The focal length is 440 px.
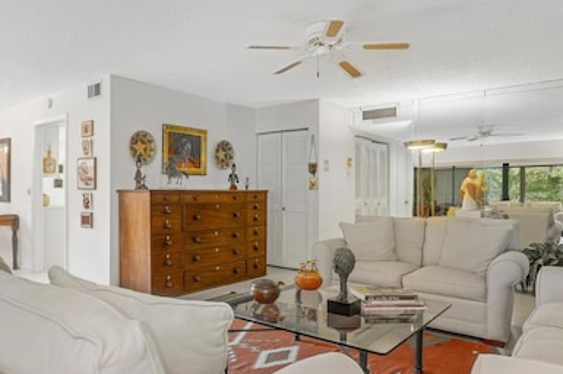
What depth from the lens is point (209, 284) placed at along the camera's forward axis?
4.80 metres

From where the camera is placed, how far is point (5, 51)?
11.9ft

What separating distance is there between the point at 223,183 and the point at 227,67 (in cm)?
203

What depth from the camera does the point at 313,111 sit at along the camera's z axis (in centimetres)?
607

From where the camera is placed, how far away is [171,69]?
4378 mm

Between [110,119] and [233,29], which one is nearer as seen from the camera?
[233,29]

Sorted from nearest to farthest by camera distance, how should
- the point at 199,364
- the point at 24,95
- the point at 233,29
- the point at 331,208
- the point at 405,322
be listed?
the point at 199,364
the point at 405,322
the point at 233,29
the point at 24,95
the point at 331,208

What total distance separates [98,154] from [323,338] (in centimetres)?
348

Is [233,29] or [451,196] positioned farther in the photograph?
[451,196]

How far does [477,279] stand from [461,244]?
379 mm

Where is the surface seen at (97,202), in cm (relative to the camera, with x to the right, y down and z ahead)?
(-205, 17, 460)

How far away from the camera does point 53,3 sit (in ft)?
9.10

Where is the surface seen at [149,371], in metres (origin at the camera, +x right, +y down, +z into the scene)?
(-0.23, 0.32, 0.71)

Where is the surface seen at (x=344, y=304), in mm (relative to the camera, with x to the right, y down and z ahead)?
(335, 659, 2492)

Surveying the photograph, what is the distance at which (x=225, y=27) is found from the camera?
3346 millimetres

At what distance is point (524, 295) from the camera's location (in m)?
4.87

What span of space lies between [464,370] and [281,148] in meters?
4.12

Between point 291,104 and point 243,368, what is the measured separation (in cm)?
432

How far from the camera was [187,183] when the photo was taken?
215 inches

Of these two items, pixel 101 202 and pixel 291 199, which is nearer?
pixel 101 202

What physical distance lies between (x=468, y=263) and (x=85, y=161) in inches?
153

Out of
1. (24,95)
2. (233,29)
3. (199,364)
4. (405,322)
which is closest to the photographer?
(199,364)

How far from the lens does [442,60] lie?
4.49 meters
